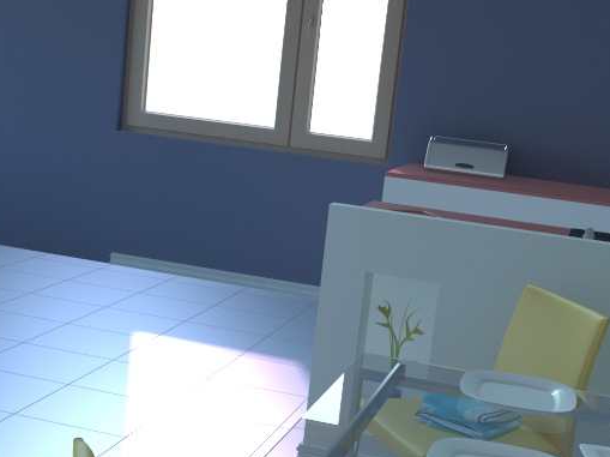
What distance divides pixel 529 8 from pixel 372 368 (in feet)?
10.5

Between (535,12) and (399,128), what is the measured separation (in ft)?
2.72

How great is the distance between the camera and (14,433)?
126 inches

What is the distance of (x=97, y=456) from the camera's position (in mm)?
3096

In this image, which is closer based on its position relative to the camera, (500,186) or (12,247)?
(500,186)

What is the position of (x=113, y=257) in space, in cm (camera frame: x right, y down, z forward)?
(-103, 16, 571)

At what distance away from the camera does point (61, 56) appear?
5.66m

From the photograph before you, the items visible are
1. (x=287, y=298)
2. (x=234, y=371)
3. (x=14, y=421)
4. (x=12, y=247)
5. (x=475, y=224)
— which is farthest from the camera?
(x=12, y=247)

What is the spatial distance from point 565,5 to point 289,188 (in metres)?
1.59

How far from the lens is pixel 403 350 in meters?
3.42

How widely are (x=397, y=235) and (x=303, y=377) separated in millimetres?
1220

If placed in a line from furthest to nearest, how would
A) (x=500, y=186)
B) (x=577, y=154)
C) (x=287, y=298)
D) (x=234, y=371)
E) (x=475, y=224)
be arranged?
(x=287, y=298), (x=577, y=154), (x=500, y=186), (x=234, y=371), (x=475, y=224)

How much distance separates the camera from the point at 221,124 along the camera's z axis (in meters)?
5.50

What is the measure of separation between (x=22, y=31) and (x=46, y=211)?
0.96m

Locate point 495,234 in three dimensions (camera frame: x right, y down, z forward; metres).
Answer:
(0.53, 0.02, 2.94)

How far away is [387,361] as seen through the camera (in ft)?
7.44

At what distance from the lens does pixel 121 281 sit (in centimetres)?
535

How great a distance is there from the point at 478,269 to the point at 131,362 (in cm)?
161

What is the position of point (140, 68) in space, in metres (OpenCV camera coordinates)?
(-0.86, -0.83, 5.59)

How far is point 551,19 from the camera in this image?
194 inches

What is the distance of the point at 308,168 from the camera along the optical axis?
5.36 m

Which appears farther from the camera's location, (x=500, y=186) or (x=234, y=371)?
(x=500, y=186)

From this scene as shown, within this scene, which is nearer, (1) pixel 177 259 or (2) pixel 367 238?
(2) pixel 367 238
